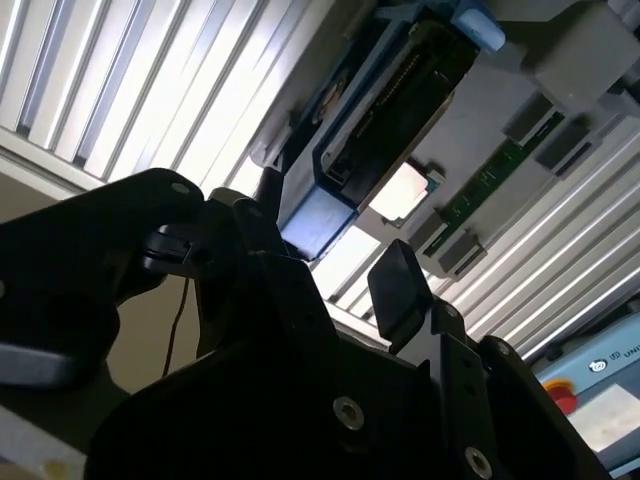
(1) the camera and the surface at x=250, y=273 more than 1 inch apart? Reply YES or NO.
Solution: YES
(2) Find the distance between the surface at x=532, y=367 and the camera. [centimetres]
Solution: Depth: 42.0 centimetres.
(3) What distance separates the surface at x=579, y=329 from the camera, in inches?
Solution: 15.9 inches, roughly.
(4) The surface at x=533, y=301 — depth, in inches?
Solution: About 15.1 inches from the camera.
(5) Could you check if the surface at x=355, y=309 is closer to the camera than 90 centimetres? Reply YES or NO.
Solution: YES
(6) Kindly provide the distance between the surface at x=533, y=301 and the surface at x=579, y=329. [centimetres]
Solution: Around 7.2 centimetres.
